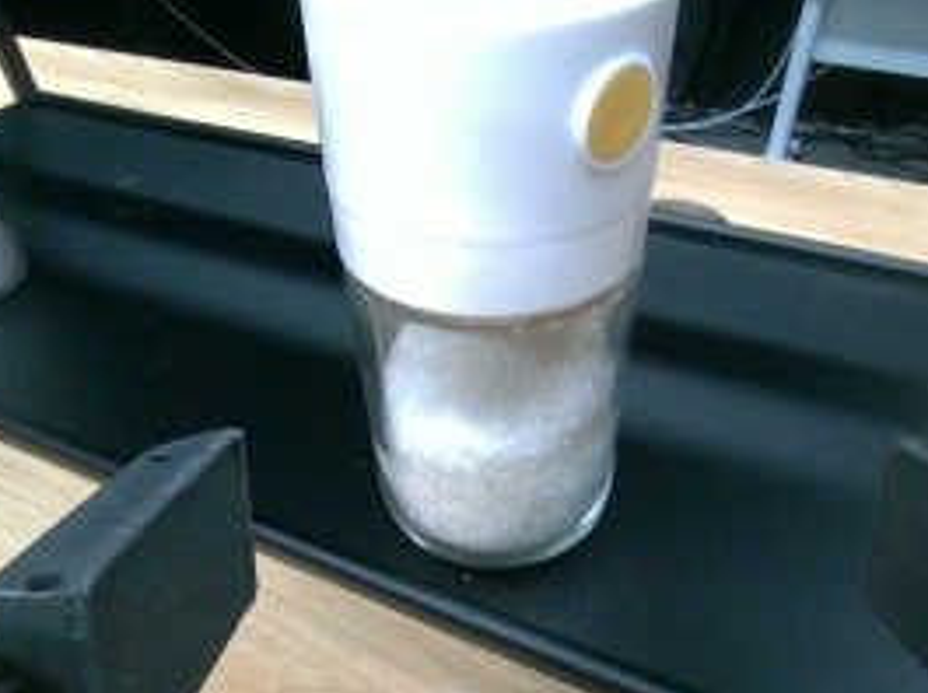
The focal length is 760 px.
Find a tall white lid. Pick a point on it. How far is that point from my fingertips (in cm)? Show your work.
Where the fingertips would meet: pixel (553, 461), depth ~ 11.2 cm
Tall white lid: pixel (492, 96), depth ~ 10.4 cm
Ahead = object depth - fingertip depth = 10.4 - 11.2 = -0.8 cm
Right of the fingertips ~ -0.9 cm
Down from the fingertips ~ -5.1 cm
Total distance = sqrt(ahead**2 + right**2 + down**2) = sqrt((-0.8)**2 + (-0.9)**2 + (-5.1)**2) = 5.2 cm
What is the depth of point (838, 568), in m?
0.178
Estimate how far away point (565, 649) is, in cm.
16.5
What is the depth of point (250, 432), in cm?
22.1
